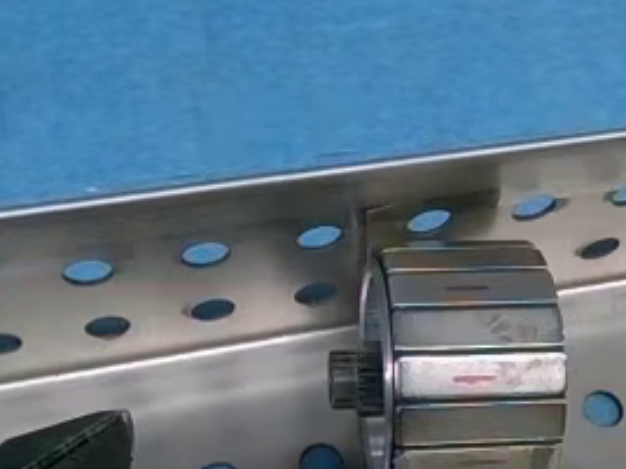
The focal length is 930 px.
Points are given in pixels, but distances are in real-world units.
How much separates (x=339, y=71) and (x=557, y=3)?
0.152ft

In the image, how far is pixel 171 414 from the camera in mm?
133

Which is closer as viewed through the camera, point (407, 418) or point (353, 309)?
point (407, 418)

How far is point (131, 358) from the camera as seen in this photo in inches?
5.35

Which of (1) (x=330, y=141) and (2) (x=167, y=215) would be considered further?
(1) (x=330, y=141)

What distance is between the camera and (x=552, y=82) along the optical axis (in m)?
0.171

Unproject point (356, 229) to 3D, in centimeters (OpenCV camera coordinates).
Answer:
(0.6, 0.0, 12.3)

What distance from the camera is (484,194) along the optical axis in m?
0.122

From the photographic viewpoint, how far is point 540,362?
0.349 ft

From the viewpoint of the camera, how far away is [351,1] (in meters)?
0.177

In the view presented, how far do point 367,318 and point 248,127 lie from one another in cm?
5.0

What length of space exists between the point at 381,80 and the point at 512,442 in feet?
0.264

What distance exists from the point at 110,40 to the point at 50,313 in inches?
2.55

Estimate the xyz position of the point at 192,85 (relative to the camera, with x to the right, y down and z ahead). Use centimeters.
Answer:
(-2.1, -2.5, 16.5)

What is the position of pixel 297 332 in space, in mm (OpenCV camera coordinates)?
(-2, 15, 139)

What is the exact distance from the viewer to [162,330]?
13.1cm

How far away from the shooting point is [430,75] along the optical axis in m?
0.169

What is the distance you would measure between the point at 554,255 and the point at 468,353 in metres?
0.039

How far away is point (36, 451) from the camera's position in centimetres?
8.2

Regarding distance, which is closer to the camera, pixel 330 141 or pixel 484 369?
pixel 484 369

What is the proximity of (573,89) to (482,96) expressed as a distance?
17mm
